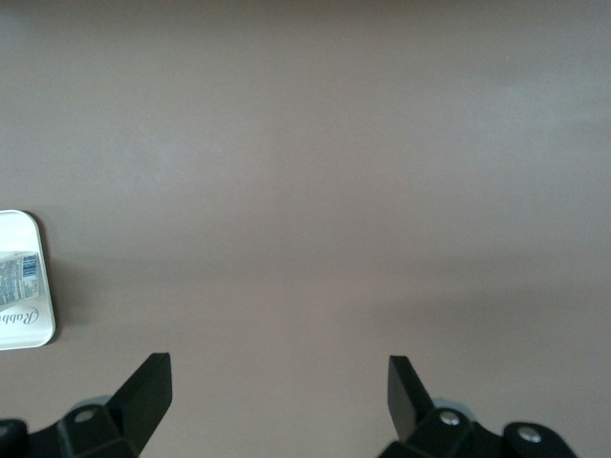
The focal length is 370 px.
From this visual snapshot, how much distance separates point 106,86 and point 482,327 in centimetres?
68.8

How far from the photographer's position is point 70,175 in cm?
56.4

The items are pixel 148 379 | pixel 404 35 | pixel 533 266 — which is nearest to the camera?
pixel 148 379

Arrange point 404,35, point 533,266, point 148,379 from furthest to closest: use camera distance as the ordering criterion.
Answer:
1. point 533,266
2. point 404,35
3. point 148,379

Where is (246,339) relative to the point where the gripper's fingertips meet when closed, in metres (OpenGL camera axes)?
(-0.087, -0.114, -0.426)

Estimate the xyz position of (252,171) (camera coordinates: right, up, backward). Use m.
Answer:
(-0.084, 0.090, -0.560)

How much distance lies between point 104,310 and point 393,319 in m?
0.462

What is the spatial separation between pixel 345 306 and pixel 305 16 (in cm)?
43.9

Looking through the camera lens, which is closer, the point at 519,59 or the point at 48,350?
the point at 519,59

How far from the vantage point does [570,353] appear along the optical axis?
58.6cm

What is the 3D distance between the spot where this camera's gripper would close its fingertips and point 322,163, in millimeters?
427

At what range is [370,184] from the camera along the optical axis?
1.839ft

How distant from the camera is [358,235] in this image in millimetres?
569

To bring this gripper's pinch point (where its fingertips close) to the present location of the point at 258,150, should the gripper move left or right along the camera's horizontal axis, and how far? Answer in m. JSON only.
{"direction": "left", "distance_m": 0.064}

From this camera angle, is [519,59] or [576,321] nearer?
[519,59]

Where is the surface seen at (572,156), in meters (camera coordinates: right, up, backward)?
(0.399, 0.111, -0.552)

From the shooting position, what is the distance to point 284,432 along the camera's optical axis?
1.990ft

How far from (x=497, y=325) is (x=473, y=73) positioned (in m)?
0.389

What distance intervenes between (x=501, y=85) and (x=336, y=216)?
0.311 m

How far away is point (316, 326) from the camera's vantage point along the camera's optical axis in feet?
1.923

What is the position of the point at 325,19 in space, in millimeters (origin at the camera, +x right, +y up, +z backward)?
(25, 308, -535)

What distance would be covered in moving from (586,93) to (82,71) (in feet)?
2.461

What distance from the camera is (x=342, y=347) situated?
23.21 inches

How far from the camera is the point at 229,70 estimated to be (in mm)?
544

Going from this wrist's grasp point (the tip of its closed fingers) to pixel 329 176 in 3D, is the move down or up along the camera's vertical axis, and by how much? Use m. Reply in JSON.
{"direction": "up", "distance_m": 0.141}

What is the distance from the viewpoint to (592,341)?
58.3 cm

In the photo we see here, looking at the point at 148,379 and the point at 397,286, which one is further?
the point at 397,286
